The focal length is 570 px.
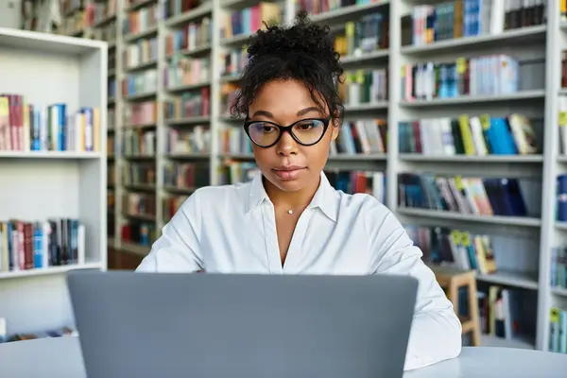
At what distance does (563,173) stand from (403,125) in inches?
40.4

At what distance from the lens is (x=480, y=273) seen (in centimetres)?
333

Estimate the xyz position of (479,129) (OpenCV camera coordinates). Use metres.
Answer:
(1.13, -0.34, 3.30)

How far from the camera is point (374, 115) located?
415 centimetres

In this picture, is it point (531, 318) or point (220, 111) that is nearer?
point (531, 318)

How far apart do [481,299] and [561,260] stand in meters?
0.53

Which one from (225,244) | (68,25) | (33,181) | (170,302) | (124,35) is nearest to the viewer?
(170,302)

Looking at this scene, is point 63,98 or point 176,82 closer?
point 63,98

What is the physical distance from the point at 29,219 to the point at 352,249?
2.11m

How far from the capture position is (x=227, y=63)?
200 inches

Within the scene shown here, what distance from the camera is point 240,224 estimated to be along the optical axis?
50.6 inches

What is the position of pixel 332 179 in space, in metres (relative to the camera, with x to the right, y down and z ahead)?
(0.34, -0.07, 4.02)

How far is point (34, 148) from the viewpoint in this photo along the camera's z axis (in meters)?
2.62

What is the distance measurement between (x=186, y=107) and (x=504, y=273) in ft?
11.2

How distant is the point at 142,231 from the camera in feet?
20.3

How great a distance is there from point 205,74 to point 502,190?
309 cm

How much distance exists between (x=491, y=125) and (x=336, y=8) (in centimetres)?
147

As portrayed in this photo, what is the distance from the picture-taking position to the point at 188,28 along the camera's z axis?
5559 mm

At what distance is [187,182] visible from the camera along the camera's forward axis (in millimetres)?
5539

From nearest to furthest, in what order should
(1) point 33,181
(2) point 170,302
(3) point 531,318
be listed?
(2) point 170,302
(1) point 33,181
(3) point 531,318

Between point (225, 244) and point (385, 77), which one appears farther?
point (385, 77)

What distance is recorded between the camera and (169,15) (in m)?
5.81

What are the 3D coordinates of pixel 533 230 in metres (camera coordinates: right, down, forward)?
(1.48, 0.24, 3.38)
